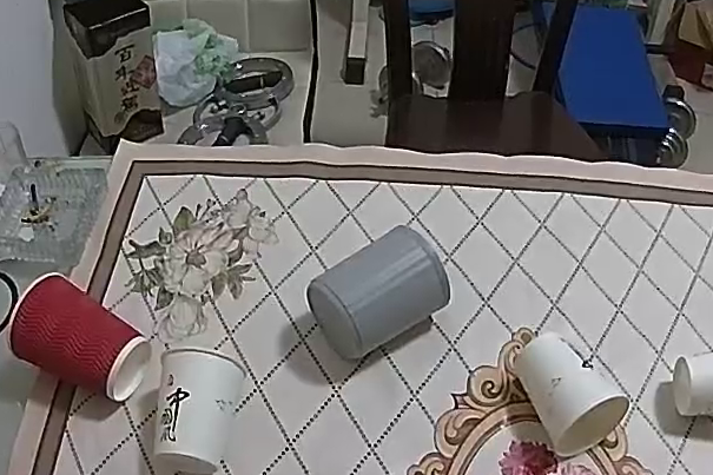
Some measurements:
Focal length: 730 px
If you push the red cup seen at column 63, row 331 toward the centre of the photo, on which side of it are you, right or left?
left
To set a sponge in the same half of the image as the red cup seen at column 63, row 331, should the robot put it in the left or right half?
left
